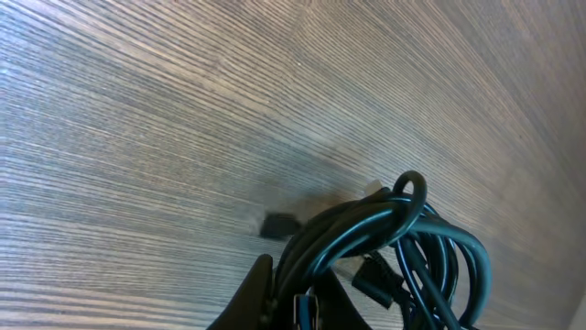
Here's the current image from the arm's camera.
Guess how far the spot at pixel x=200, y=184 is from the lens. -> 17.8 centimeters.
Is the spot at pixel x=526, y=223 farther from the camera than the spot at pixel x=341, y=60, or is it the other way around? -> The spot at pixel x=526, y=223.
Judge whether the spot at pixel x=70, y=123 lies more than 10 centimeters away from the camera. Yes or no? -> Yes.
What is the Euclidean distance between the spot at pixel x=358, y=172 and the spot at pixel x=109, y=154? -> 17.2 centimeters.
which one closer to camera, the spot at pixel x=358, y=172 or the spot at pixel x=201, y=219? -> The spot at pixel x=201, y=219.
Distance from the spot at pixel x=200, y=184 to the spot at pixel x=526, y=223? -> 47.4 centimeters.
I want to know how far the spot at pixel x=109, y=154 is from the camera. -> 15.1 centimeters.
